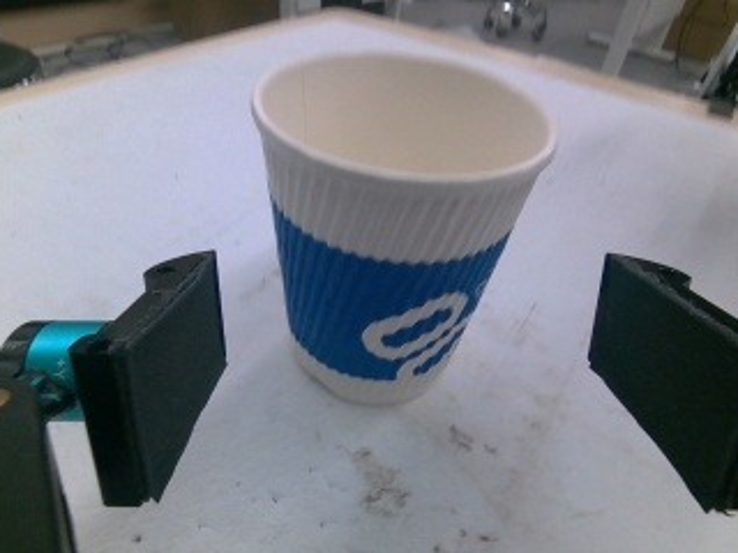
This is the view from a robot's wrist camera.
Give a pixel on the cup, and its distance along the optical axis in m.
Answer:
404,217, 0.11 m
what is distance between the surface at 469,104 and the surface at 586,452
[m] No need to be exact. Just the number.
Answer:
0.12
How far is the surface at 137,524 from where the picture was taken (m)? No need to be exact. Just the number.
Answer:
0.13
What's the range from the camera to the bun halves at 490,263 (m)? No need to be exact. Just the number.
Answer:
Not in view
